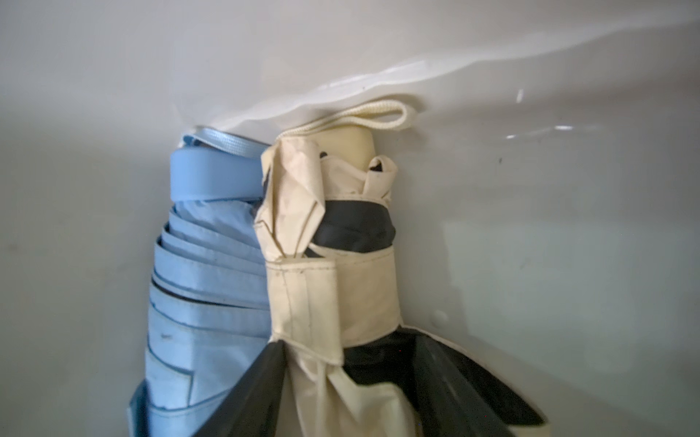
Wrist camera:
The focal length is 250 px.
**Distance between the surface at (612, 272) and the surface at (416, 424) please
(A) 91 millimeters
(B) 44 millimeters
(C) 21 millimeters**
A

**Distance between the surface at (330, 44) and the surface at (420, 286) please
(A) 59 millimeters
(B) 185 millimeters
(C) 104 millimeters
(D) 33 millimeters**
C

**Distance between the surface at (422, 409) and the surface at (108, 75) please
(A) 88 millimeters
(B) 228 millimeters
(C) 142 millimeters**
C

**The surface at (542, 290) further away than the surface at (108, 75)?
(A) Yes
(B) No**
A

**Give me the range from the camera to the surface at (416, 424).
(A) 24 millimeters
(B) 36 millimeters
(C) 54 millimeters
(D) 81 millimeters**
D

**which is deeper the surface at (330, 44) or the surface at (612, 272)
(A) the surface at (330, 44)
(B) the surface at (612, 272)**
B

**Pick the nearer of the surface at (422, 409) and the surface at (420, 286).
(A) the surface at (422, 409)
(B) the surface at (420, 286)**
A

